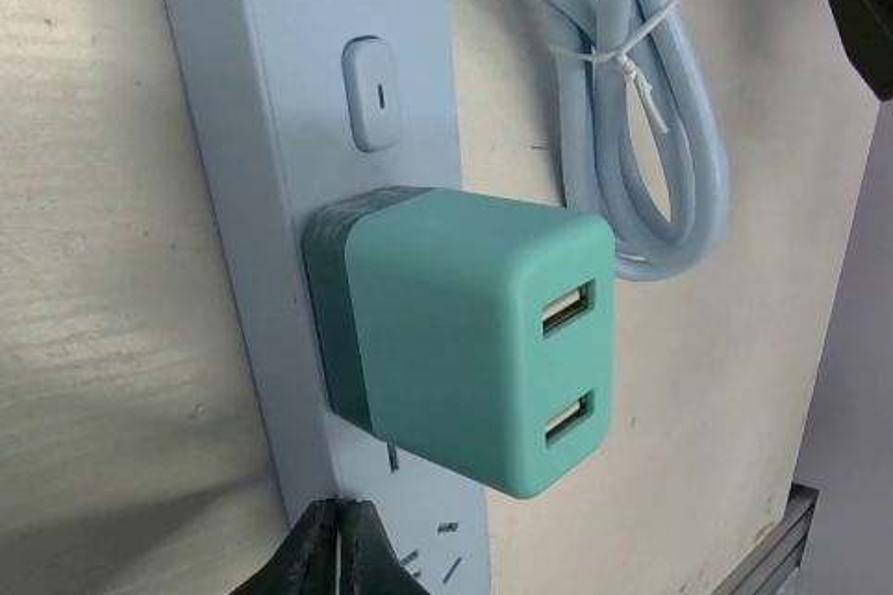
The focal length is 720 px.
**For someone facing the camera, would it be right to tell them the teal USB charger is on their left compared to the light blue socket strip?
A) no B) yes**
B) yes

**Panning a tight window horizontally from the light blue socket strip toward the teal USB charger: is that a pan to the left or right?
A) right B) left**
A) right

**With y measured upward from the image's bottom edge, which of the light blue socket strip or the teal USB charger comes first when sorting by y ascending?
A) the teal USB charger B) the light blue socket strip**
A) the teal USB charger

